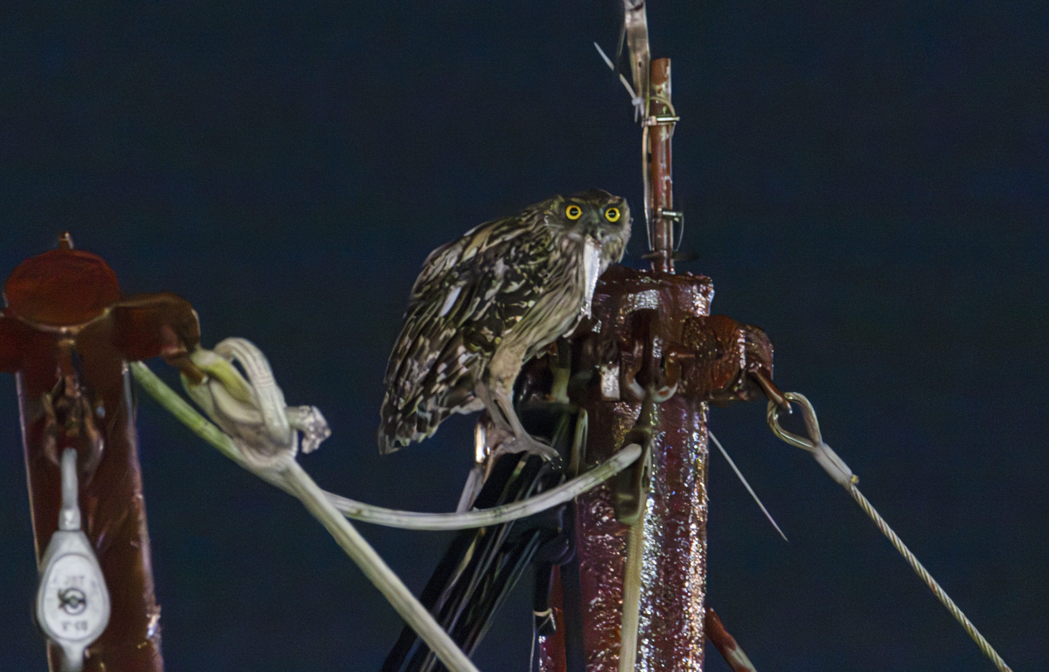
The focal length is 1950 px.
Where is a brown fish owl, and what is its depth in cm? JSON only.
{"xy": [496, 313], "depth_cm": 262.2}
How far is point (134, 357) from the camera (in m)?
2.15
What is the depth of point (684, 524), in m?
2.84
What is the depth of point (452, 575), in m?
2.63
